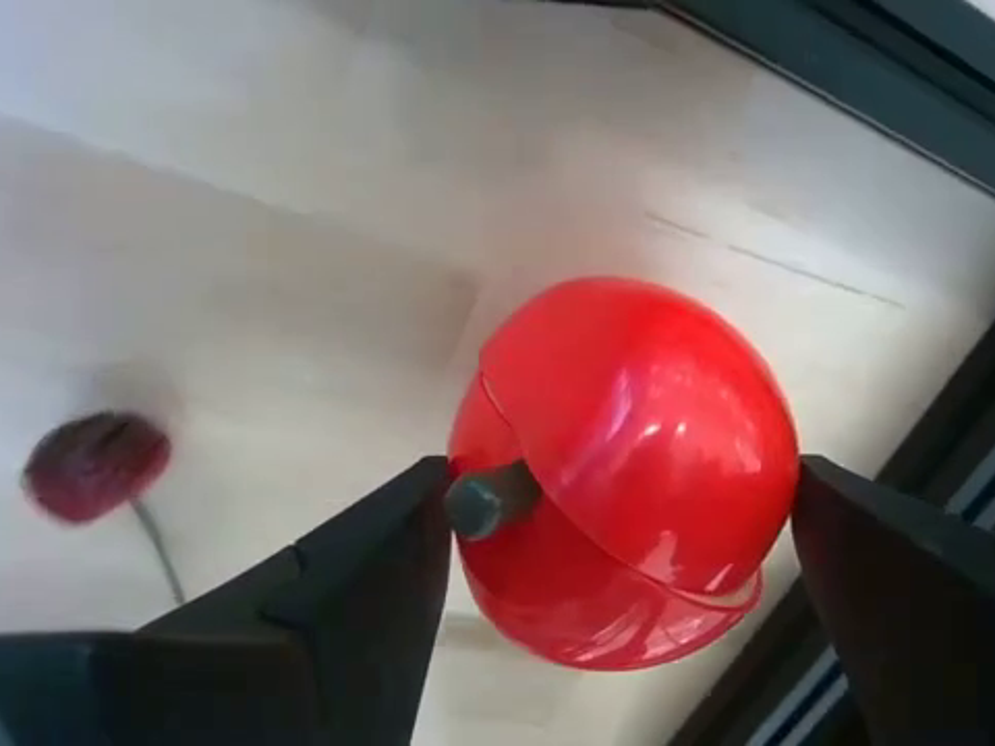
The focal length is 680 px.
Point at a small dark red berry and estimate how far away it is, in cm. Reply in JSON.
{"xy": [100, 465], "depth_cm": 10.8}
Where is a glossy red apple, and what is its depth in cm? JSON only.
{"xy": [620, 475], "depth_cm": 8.2}
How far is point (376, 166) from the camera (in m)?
0.11
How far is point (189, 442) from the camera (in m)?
0.13
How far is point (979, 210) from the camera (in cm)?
14.2
